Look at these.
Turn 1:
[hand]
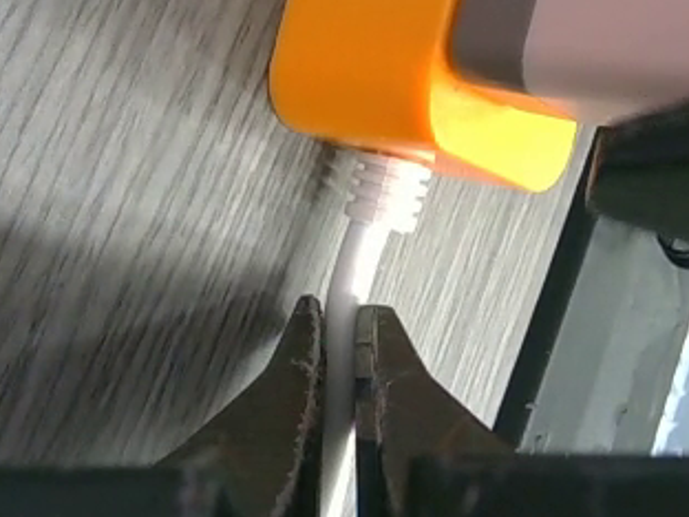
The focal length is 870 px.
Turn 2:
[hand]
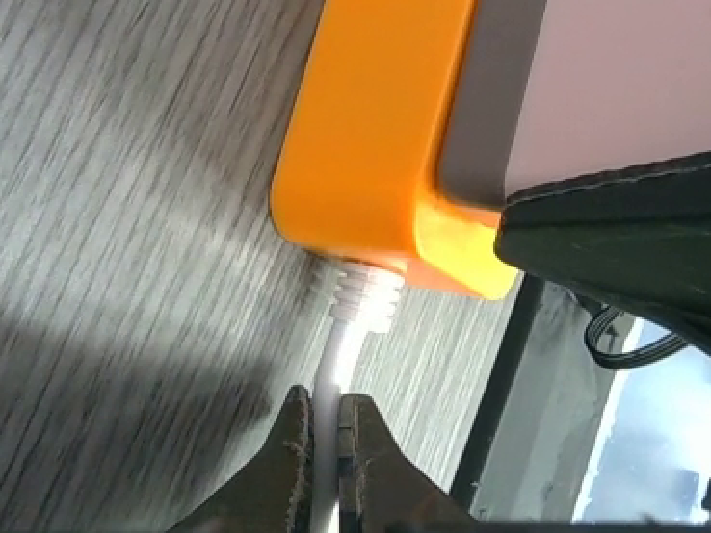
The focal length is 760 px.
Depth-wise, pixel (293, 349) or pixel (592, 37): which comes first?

I'd say pixel (592, 37).

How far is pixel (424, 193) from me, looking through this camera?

Roughly 12.3 centimetres.

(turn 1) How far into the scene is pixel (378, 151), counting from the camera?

It's roughly 13.8 centimetres from the lens.

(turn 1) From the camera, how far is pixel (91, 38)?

11.2 centimetres or so.

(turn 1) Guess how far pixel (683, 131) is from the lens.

The depth is 8.3 centimetres.

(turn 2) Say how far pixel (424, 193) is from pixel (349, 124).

~1.9 centimetres

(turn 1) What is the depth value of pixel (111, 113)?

It's roughly 11.7 centimetres from the lens.

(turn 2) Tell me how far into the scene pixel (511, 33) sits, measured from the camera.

Approximately 11.9 centimetres.

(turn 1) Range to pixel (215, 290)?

It's about 14.0 centimetres away.

